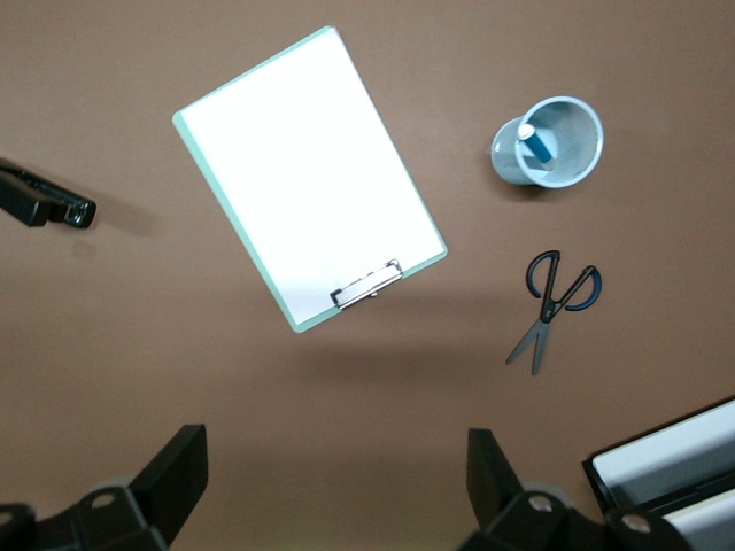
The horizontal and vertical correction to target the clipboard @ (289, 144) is 0.083 m left and 0.177 m up.
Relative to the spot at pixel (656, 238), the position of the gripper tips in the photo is lower.
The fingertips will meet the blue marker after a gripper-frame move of 0.165 m right, 0.169 m up and 0.286 m forward.
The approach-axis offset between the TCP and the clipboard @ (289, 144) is 0.399 m.
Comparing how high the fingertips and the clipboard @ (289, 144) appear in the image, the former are lower.
